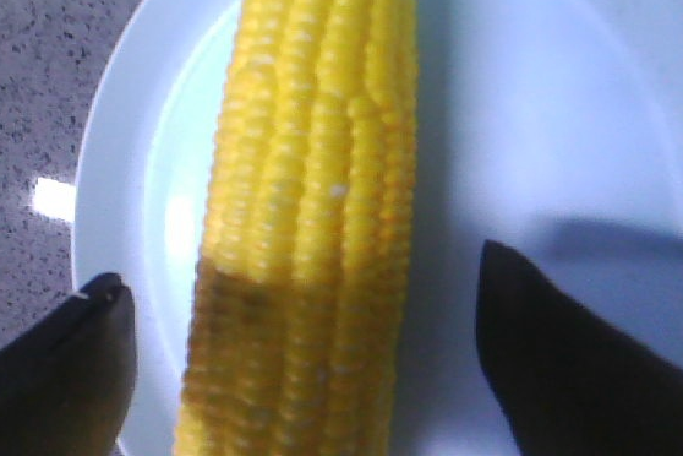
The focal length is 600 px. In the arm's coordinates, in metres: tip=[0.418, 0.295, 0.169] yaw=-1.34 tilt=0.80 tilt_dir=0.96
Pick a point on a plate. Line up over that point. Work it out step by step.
Plate: at (555, 14)
Where the gripper would land: (312, 313)
Error right in the image ≈ 0.042 m
Error up in the image ≈ 0.062 m
Image right, in the arm's axes = (cos(yaw), sin(yaw)) = (cos(-1.34), sin(-1.34)) = (0.229, -0.973)
Image up, in the arm's axes = (-sin(yaw), cos(yaw)) = (0.973, 0.229)
Move = error right * image right + error up * image up = 0.042 * (0.229, -0.973) + 0.062 * (0.973, 0.229) = (0.070, -0.027) m
New position = tip + move = (0.418, 0.295) + (0.070, -0.027) = (0.488, 0.268) m
Distance to move = sqrt(0.070^2 + (-0.027)^2) = 0.075 m
Lined up before the move (within 0.02 m)? 0.075 >= 0.02, so no
